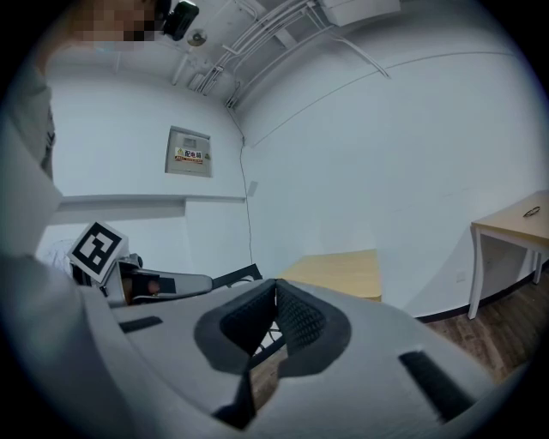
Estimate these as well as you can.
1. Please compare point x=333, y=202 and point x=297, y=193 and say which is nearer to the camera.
point x=333, y=202
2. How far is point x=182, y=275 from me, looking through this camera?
5.7 in
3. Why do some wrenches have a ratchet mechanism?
A ratchet lets you keep turning a fastener by swinging the handle back and forth without lifting the wrench off it.
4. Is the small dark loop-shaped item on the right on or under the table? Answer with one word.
On
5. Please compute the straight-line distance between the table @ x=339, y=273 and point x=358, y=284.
6.7 in
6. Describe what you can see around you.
I'm in a room with plain white walls, with pipes running along the ceiling and a grey panel with a warning label set in the wall. There are light wood surfaces ahead and to the right, and a dark wood-look floor. My gripper's jaws are in front, and another gripper-like device with a black-and-white square marker is on the left.
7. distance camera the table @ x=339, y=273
23.8 in
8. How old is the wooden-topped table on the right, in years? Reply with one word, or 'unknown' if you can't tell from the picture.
Unknown
